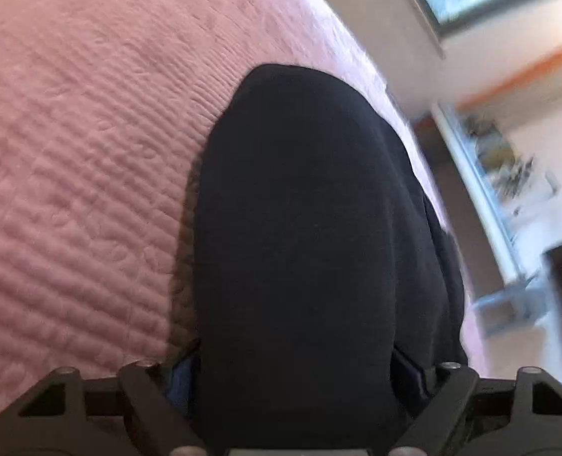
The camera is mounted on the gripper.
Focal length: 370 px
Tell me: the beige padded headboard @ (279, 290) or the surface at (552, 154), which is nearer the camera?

Not in view.

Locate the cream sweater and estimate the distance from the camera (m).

Can't see any cream sweater.

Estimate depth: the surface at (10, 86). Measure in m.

0.127

